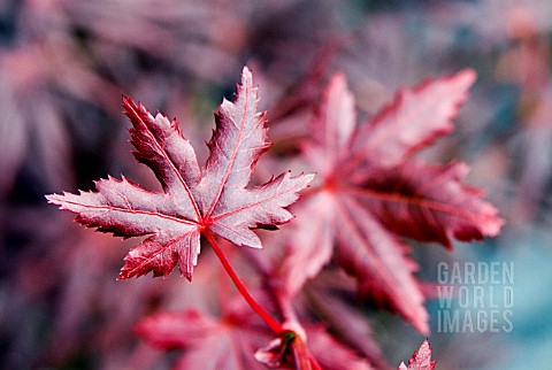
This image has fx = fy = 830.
The scene depth at the palmate leaf shape located at (190, 189) is 19.2 centimetres.
